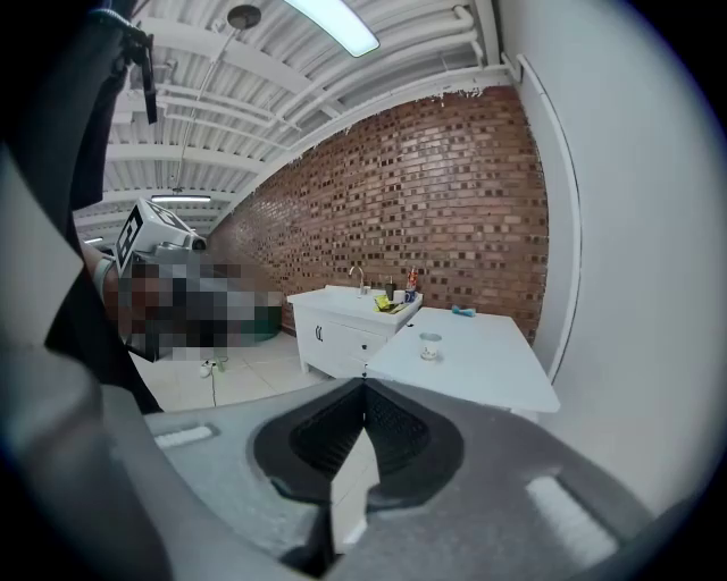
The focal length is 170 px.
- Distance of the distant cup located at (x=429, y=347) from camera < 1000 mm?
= yes
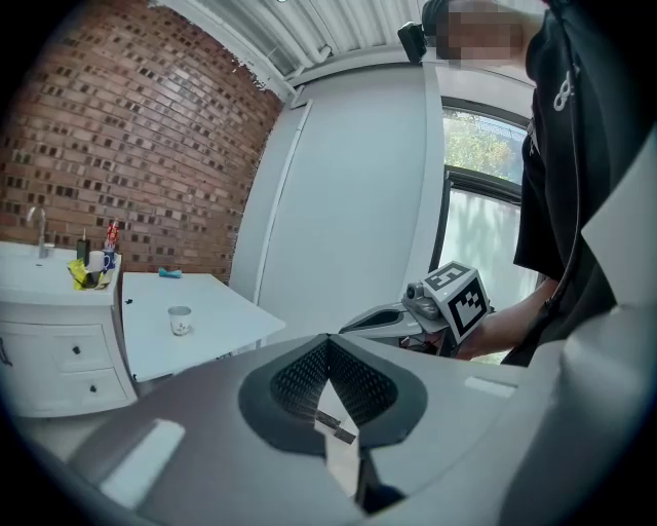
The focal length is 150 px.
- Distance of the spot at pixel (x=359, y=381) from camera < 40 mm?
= no
